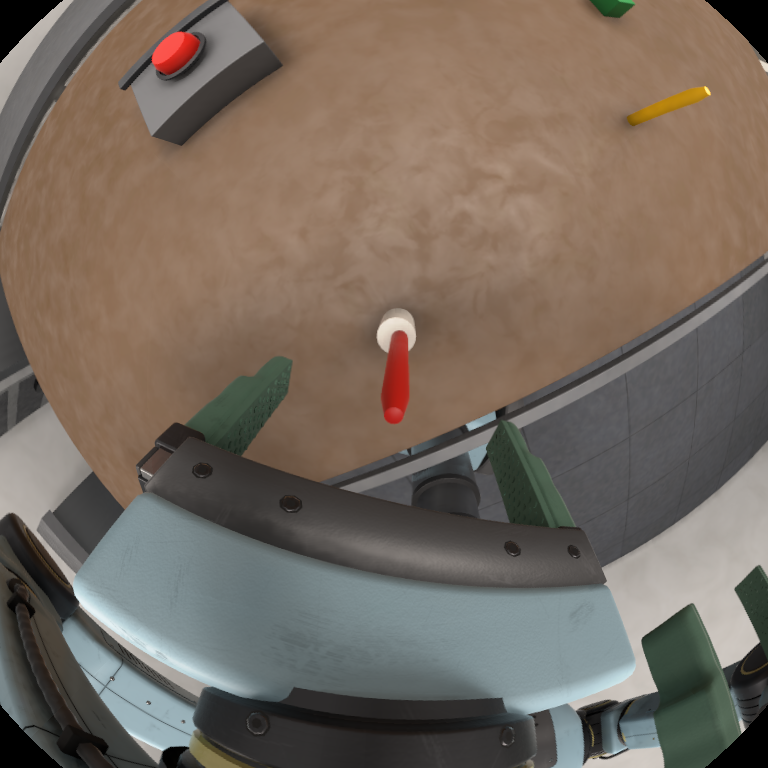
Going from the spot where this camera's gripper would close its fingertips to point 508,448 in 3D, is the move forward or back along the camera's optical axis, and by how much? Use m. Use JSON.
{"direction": "back", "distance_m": 0.020}

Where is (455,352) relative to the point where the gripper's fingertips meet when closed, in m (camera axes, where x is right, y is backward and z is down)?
(0.074, -0.176, -0.047)

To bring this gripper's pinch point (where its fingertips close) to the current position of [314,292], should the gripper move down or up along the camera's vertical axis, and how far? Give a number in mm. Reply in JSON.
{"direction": "up", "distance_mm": 111}

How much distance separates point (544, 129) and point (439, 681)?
1.332ft

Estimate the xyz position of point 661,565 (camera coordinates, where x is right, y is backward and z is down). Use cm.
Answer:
(233.7, -142.4, 152.9)

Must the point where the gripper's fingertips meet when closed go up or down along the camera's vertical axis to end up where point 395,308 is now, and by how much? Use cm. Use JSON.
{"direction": "up", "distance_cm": 9.1}

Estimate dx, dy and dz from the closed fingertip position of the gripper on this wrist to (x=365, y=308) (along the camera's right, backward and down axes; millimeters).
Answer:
(-25, -163, -92)

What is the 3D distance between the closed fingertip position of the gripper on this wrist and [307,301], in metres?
0.21

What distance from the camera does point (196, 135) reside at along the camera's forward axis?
22.9 centimetres

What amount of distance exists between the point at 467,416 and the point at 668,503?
2592 millimetres

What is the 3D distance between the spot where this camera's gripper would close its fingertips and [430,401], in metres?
0.21

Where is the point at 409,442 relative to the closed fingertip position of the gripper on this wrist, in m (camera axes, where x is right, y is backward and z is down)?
(0.027, -0.230, 0.063)

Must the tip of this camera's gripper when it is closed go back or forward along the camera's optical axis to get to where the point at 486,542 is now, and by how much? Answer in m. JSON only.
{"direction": "back", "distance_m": 0.093}

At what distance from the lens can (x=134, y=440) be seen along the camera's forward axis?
17.13 inches

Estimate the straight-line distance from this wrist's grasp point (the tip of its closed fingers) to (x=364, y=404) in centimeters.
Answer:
21.3

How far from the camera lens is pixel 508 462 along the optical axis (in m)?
0.13

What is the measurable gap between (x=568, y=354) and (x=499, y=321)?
10.2cm

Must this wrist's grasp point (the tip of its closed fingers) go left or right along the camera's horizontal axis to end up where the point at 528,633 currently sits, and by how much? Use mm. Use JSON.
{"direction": "right", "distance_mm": 21}

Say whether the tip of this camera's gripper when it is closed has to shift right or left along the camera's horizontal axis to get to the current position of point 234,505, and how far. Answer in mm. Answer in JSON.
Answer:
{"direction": "left", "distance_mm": 35}

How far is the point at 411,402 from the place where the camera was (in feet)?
1.17
